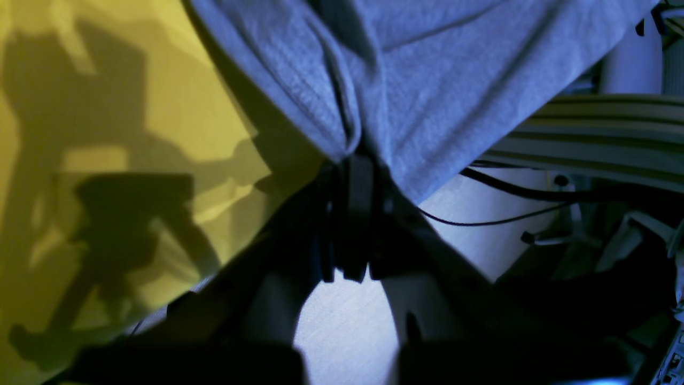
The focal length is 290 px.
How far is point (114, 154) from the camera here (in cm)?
11.8

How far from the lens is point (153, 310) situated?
5.69 inches

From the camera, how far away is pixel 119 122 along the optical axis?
116mm

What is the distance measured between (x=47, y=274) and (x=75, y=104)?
73 mm

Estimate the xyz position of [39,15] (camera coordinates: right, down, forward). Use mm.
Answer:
(-106, -62, 97)

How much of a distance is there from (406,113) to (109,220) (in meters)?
0.155

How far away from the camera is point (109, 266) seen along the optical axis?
13.0cm

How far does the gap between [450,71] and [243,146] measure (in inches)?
5.15

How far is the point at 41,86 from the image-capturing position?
102 mm

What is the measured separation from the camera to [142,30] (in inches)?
4.34

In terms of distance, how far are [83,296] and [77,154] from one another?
65mm

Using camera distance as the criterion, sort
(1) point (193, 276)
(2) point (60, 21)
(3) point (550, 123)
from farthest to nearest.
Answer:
(3) point (550, 123)
(1) point (193, 276)
(2) point (60, 21)

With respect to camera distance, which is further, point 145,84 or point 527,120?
point 527,120

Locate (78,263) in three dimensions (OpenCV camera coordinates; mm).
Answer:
(-116, 29, 124)

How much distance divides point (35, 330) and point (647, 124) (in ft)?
1.394

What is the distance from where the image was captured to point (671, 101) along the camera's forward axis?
0.245m

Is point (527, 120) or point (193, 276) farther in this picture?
point (527, 120)

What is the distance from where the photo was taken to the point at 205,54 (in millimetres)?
122

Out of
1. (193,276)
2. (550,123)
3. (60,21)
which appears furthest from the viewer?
(550,123)

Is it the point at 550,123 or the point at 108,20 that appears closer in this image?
the point at 108,20

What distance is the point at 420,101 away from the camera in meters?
0.172

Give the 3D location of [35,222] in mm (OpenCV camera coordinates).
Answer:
(-124, 11, 113)
